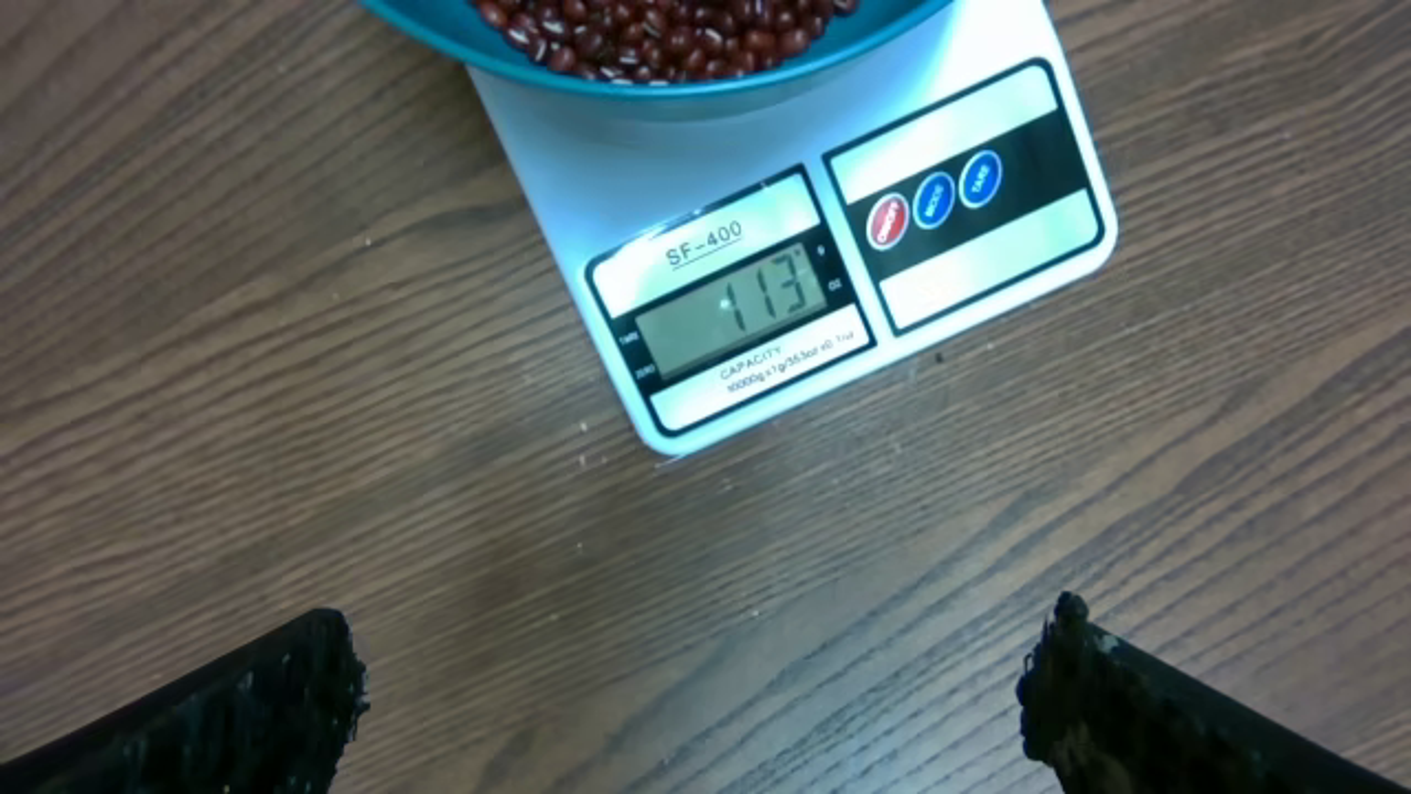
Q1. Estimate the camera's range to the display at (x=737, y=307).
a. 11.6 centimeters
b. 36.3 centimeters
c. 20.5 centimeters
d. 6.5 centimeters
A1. c. 20.5 centimeters

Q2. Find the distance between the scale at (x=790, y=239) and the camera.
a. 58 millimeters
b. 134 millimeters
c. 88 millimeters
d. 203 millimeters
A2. d. 203 millimeters

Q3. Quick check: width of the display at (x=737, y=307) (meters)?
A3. 0.019 meters

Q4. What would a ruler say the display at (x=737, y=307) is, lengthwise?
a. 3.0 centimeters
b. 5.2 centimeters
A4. b. 5.2 centimeters

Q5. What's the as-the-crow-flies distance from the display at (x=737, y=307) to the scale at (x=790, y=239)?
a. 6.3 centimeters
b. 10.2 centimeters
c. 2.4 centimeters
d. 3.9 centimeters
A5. c. 2.4 centimeters

